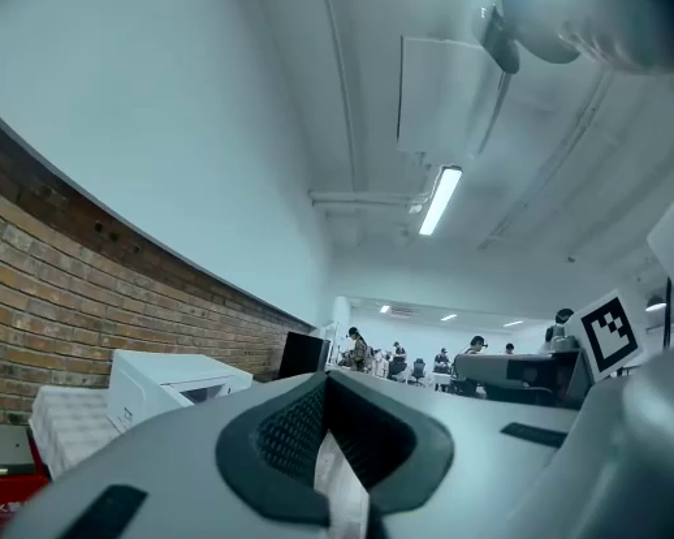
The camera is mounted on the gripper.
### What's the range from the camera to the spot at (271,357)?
6.8 ft or so.

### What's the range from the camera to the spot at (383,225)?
11.3 ft or so.

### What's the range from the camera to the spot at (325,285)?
12.6 ft or so.

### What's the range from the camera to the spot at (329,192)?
7.4 ft or so.

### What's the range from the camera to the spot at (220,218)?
3.2 ft or so.

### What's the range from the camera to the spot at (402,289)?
11.9 ft or so.

